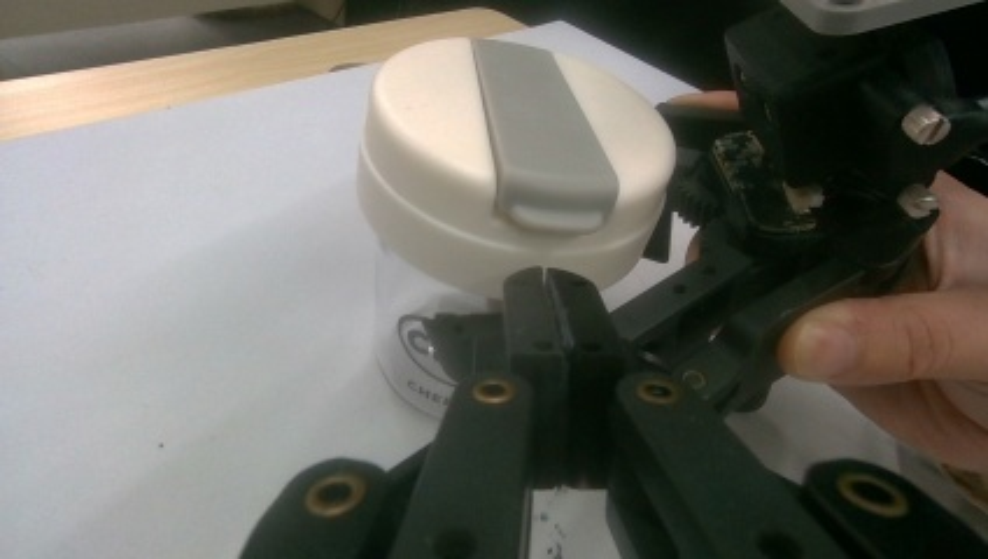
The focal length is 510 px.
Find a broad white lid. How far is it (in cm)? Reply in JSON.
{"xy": [520, 150], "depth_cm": 10.8}
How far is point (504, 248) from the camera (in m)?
0.09
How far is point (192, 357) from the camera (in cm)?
18.7
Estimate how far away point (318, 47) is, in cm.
43.0
